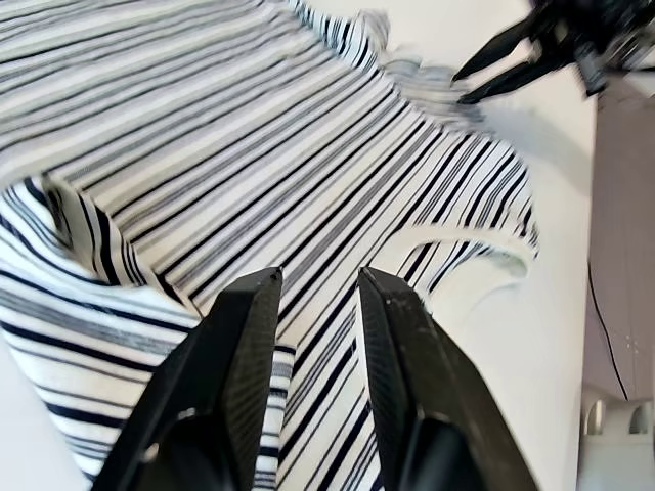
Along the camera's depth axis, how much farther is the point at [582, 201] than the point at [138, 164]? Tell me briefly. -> It's 13 centimeters deeper.
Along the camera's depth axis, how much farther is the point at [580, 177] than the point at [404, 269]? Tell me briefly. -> It's 12 centimeters deeper.
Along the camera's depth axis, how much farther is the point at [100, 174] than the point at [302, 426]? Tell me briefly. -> It's 2 centimeters deeper.
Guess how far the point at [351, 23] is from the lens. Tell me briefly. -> 29 centimeters.
